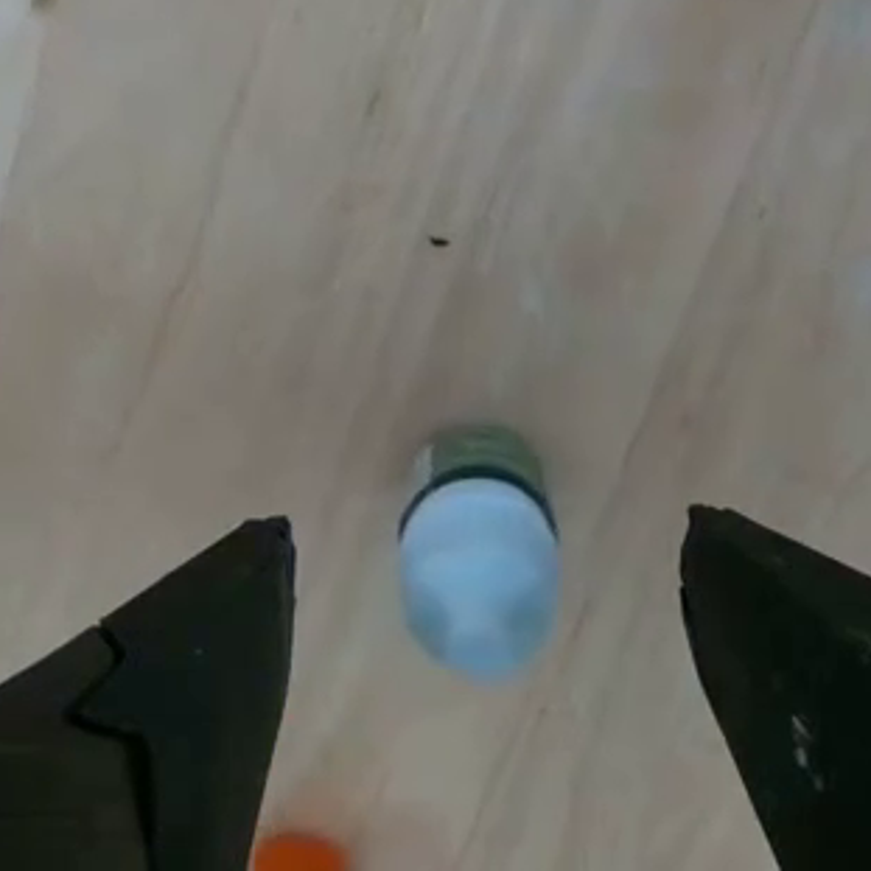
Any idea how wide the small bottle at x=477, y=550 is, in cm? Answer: 1.7
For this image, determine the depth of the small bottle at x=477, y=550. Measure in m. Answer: 0.093
